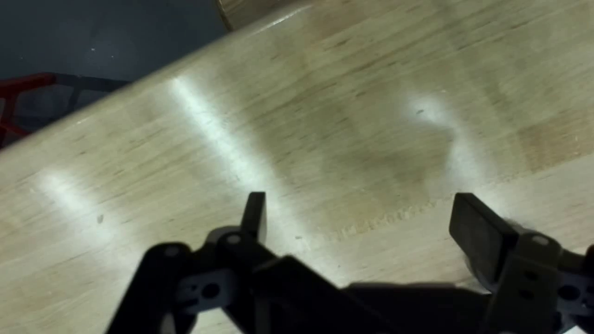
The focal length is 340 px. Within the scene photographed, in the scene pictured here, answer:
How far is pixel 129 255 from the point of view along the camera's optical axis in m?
0.210

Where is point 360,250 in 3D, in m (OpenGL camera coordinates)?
(0.037, -0.049, -0.199)

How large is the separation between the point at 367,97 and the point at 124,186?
5.65 inches

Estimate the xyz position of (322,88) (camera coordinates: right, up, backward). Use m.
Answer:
(0.012, 0.039, -0.169)

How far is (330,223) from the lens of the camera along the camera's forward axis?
0.636 feet

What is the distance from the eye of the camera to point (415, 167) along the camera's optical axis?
0.179 m

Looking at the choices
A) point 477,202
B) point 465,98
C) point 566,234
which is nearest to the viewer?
point 477,202

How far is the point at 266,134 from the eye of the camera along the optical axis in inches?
7.03

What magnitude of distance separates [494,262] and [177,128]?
0.158m

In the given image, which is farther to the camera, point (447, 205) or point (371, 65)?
point (447, 205)

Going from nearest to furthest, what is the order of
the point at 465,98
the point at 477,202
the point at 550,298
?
the point at 550,298
the point at 477,202
the point at 465,98

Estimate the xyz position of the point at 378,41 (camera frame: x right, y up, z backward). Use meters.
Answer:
(0.038, 0.059, -0.160)

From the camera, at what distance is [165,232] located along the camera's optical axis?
203 millimetres

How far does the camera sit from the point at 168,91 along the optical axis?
17.5 centimetres

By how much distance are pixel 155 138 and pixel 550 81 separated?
0.199 metres

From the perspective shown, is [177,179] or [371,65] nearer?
[371,65]

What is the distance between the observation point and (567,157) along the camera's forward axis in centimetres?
17.2

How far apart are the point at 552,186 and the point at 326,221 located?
0.392ft

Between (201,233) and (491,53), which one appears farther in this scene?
(201,233)

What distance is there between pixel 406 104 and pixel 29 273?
25.4 cm

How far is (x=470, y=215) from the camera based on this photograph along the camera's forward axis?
0.475 ft

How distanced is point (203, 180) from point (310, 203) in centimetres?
6.1

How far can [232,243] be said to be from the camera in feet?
0.361
